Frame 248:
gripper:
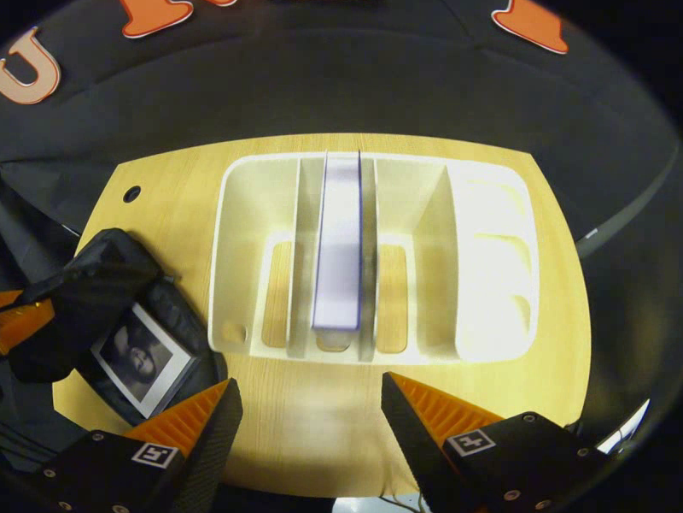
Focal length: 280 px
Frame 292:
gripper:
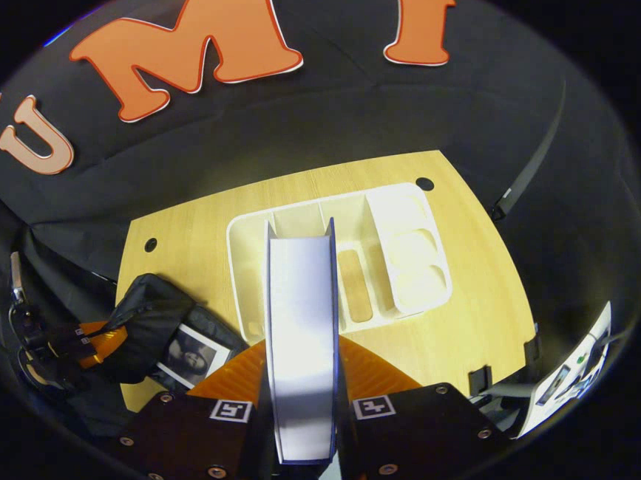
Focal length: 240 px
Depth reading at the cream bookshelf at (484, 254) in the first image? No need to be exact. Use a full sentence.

The estimated depth of the cream bookshelf at (484, 254) in the first image from the camera is 11 inches.

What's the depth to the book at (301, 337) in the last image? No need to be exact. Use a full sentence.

The z-distance from the camera to the book at (301, 337) in the last image is 4 inches.

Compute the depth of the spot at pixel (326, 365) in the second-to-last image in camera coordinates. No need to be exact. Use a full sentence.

From the lens, the spot at pixel (326, 365) in the second-to-last image is about 14 inches away.

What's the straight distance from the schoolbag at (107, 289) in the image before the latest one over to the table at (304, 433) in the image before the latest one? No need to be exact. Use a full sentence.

Measured point to point, the schoolbag at (107, 289) in the image before the latest one and the table at (304, 433) in the image before the latest one are 14 inches apart.

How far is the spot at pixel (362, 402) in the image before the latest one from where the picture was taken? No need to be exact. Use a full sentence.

The spot at pixel (362, 402) in the image before the latest one appears at a camera distance of 13 inches.

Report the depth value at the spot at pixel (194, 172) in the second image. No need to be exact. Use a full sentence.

From the look of it, the spot at pixel (194, 172) in the second image is 21 inches from the camera.

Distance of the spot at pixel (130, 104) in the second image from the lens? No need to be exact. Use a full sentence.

Relative to the camera, the spot at pixel (130, 104) in the second image sits at a depth of 11 inches.

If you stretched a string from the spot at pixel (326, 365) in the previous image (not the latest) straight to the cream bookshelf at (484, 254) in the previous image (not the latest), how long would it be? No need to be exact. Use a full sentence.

As the crow flies, the spot at pixel (326, 365) in the previous image (not the latest) to the cream bookshelf at (484, 254) in the previous image (not the latest) is 10 inches.

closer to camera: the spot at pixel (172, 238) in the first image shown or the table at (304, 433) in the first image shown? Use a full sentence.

Of the spot at pixel (172, 238) in the first image shown and the table at (304, 433) in the first image shown, the camera is closer to the table at (304, 433) in the first image shown.

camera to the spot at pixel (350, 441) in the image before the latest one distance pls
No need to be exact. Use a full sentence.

Along the camera's viewing axis, the spot at pixel (350, 441) in the image before the latest one is 12 inches out.

